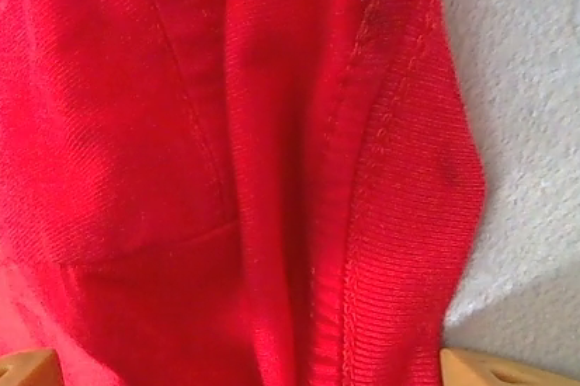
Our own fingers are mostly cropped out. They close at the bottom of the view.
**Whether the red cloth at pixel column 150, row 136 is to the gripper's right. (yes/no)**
no

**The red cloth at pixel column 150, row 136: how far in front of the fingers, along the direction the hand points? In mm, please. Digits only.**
13

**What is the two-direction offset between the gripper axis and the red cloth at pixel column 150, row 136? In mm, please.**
left 16, up 38

